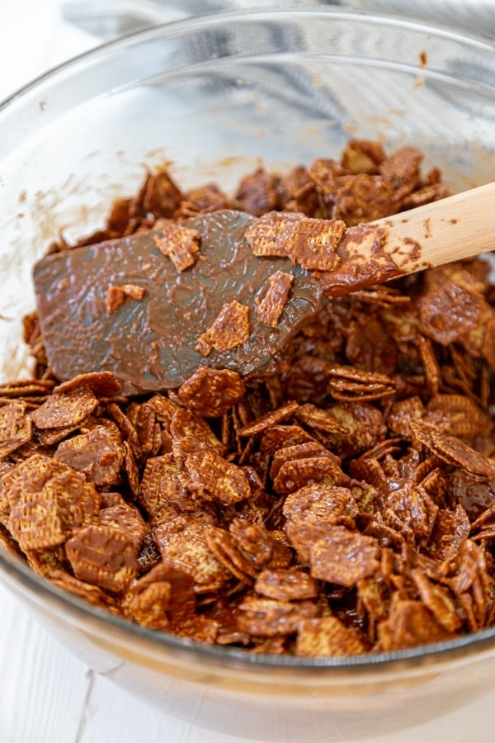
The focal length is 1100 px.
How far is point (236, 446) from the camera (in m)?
0.330
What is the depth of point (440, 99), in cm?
38.7
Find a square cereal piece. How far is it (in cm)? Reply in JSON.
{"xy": [226, 329], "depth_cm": 32.8}
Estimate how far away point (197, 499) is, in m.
0.306
